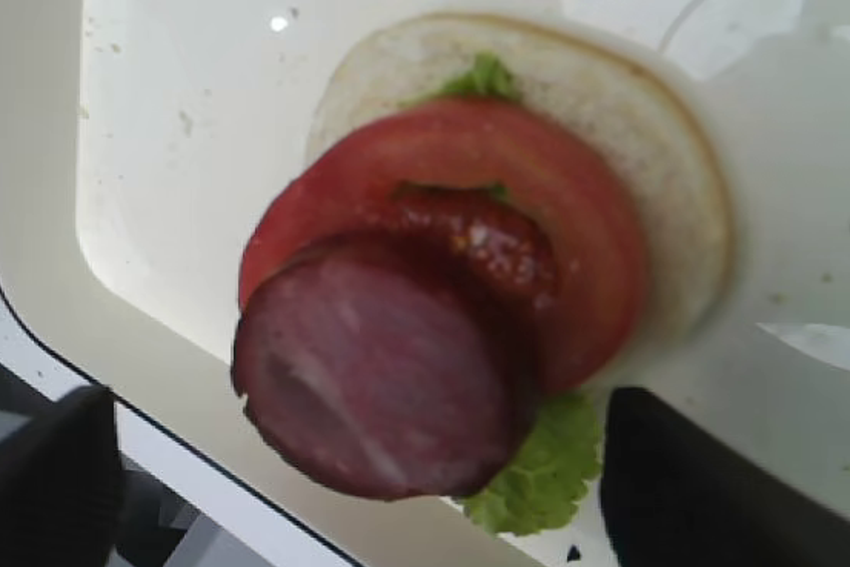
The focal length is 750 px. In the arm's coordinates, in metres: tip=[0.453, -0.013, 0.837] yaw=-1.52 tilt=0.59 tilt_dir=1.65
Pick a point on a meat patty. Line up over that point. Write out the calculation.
Meat patty: pixel (375, 381)
Spot straight below the gripper: (413, 395)
Gap right in the image ≈ -0.008 m
Gap up in the image ≈ 0.000 m
Image right, in the arm's axes = (cos(yaw), sin(yaw)) = (cos(-1.52), sin(-1.52)) = (0.051, -0.999)
Image up, in the arm's axes = (-sin(yaw), cos(yaw)) = (0.999, 0.051)
Move = gap right * image right + gap up * image up = -0.008 * (0.051, -0.999) + 0.000 * (0.999, 0.051) = (0.000, 0.008) m
New position = tip + move = (0.453, -0.013) + (0.000, 0.008) = (0.453, -0.005) m
Length of the move = sqrt(0.000^2 + 0.008^2) = 0.008 m
Lined up before moving (within 0.02 m)? 0.008 < 0.02, so yes
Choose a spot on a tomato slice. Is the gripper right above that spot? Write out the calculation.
Tomato slice: pixel (569, 223)
Spot straight below the gripper: (413, 395)
Gap right in the image ≈ 0.019 m
Gap up in the image ≈ 0.032 m
Image right, in the arm's axes = (cos(yaw), sin(yaw)) = (cos(-1.52), sin(-1.52)) = (0.051, -0.999)
Image up, in the arm's axes = (-sin(yaw), cos(yaw)) = (0.999, 0.051)
Move = gap right * image right + gap up * image up = 0.019 * (0.051, -0.999) + 0.032 * (0.999, 0.051) = (0.033, -0.017) m
New position = tip + move = (0.453, -0.013) + (0.033, -0.017) = (0.486, -0.030) m
Length of the move = sqrt(0.033^2 + (-0.017)^2) = 0.037 m
Lined up (within 0.02 m)? 0.037 >= 0.02, so no
